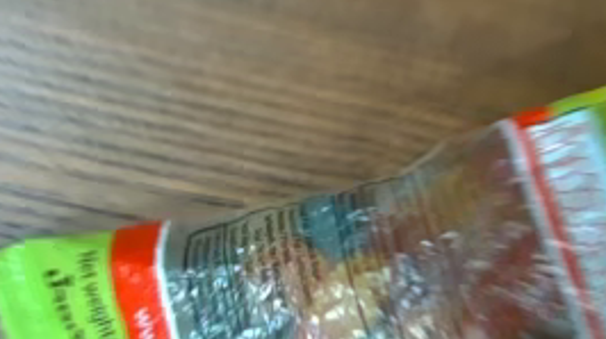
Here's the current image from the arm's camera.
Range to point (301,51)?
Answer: 5.9in
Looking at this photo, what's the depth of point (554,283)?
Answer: 4.8in
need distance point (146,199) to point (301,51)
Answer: 1.6in
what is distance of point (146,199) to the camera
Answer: 5.9in
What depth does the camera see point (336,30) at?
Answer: 5.9in
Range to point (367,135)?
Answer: 5.9in
